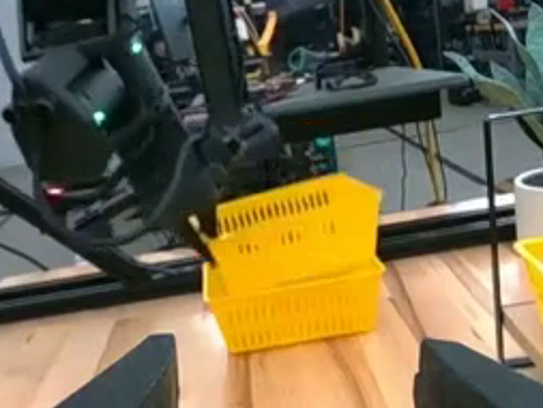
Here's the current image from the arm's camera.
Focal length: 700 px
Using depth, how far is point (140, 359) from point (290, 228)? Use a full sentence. The vector from point (140, 359) to point (290, 228) has a length of 0.562 m.
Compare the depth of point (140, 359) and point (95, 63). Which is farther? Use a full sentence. Given point (140, 359) and point (95, 63), the farther one from the lens is point (95, 63).
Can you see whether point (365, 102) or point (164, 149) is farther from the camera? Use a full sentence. Of point (365, 102) and point (164, 149), the more distant from the viewpoint is point (365, 102).
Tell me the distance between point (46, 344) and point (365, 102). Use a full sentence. The vector from point (46, 344) to point (365, 102) has a length of 0.641 m.
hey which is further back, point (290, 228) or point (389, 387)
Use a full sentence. Between point (389, 387) and point (290, 228), the one that lies farther from the camera is point (290, 228).
